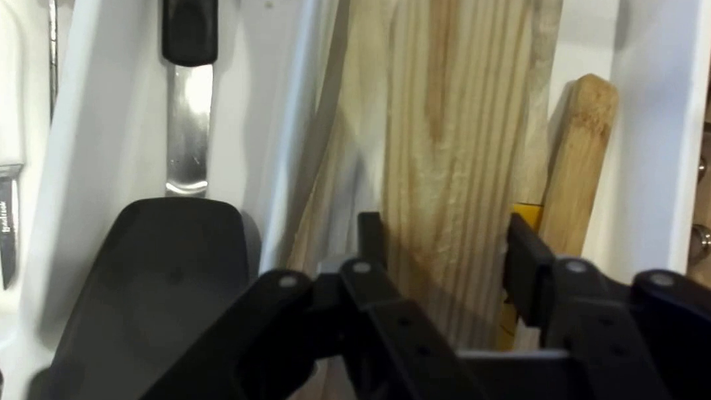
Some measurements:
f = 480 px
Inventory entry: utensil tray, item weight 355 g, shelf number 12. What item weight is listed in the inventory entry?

The listed item weight is 355 g.

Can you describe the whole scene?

A white tray with separate compartments is seen from close up, with a black spatula-like utensil on the left and light wooden pieces on the right. Black gripper fingers come in from the bottom, on either side of a wide wooden piece. Part of another utensil is visible at the left edge.

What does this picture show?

It shows a black robotic gripper over a white organizer tray that holds wooden pieces and kitchen utensils.

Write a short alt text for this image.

A black gripper reaches around a flat wooden piece in a white utensil tray.

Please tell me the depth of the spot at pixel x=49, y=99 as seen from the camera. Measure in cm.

24.3cm

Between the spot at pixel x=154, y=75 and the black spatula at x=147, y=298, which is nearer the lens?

The black spatula at x=147, y=298

